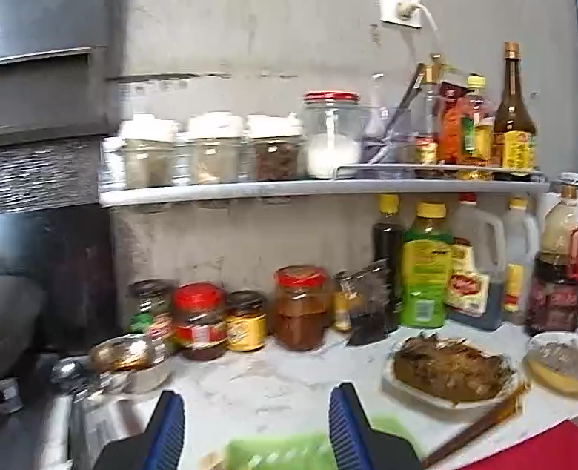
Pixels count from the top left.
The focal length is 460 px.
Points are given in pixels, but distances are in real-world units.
(1) how far away is the point at [3, 288] from the point at [453, 70]
Reply in plain English.
Solution: Approximately 34.2 inches.
(2) Distance between the point at [228, 450] and the point at [191, 277] please
Reply in plain English.
Solution: Approximately 19.0 inches.
(3) What distance separates the point at [191, 277] from the camera? Reply in plain English.
Solution: It's roughly 30.2 inches from the lens.
(4) Tell me how far into the scene the point at [228, 450] sits, measured from the camera. Reply in plain English.
Solution: Looks like 12.1 inches.
(5) Depth reading at the point at [6, 371]? Reply in plain English.
Solution: The camera is 18.3 inches from the point at [6, 371].
(6) Check whether the point at [3, 288] lies at a greater depth than the point at [482, 255].
Solution: no
